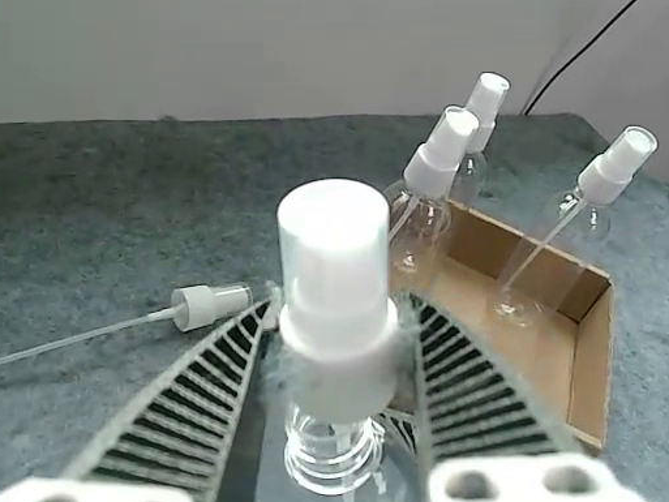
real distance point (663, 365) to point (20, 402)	386mm.
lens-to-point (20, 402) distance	266mm.
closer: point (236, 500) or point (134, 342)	Point (236, 500).
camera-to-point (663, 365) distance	402mm.
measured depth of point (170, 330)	318mm.
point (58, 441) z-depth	257mm.
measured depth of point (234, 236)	390mm.
